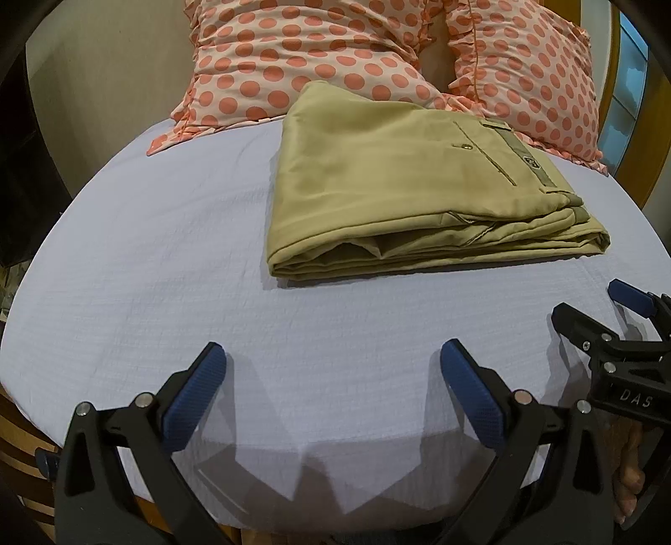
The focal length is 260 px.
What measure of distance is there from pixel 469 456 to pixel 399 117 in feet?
0.956

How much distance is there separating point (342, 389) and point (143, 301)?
12.7 cm

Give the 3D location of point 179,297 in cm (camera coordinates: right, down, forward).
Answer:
(-8.9, 1.3, 12.9)

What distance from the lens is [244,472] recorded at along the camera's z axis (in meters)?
0.078

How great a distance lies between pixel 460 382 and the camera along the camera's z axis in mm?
87

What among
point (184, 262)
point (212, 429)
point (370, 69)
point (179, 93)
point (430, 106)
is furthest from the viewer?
point (179, 93)

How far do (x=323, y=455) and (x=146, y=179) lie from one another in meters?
0.311

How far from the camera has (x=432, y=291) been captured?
5.21 inches

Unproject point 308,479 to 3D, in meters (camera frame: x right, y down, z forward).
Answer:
(-0.010, 0.082, 0.078)

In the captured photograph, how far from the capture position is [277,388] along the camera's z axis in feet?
0.335

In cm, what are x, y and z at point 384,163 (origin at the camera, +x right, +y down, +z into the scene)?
(3.5, -7.8, 16.9)

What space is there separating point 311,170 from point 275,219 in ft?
0.146

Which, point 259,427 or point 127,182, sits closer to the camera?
point 259,427

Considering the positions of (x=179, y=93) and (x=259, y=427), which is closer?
(x=259, y=427)

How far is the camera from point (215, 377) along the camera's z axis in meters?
0.094

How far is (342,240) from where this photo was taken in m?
0.122

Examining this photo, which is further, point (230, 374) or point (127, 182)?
point (127, 182)

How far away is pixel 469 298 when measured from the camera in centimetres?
13.0

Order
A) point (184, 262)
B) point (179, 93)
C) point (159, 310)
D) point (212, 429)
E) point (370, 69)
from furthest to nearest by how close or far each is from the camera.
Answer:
point (179, 93) → point (370, 69) → point (184, 262) → point (159, 310) → point (212, 429)

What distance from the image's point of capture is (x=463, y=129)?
23.8cm

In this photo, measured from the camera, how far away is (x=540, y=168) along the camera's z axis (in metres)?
0.207

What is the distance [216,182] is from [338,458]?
21.9 centimetres

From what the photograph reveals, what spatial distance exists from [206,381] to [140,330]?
67 millimetres
